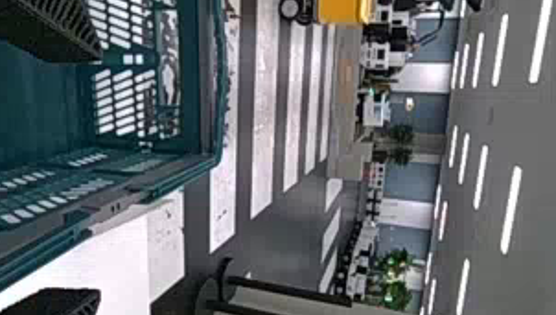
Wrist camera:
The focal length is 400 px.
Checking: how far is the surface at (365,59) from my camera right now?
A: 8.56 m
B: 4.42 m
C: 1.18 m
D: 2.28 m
A
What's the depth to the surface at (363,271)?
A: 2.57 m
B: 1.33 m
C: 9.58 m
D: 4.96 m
C
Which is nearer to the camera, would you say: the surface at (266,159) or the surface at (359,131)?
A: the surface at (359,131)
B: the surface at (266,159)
B
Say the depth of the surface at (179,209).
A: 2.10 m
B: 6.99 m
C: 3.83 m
A
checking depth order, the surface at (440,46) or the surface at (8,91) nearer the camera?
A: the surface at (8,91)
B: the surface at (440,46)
A
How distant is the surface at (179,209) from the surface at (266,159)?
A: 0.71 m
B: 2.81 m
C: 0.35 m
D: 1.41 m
D
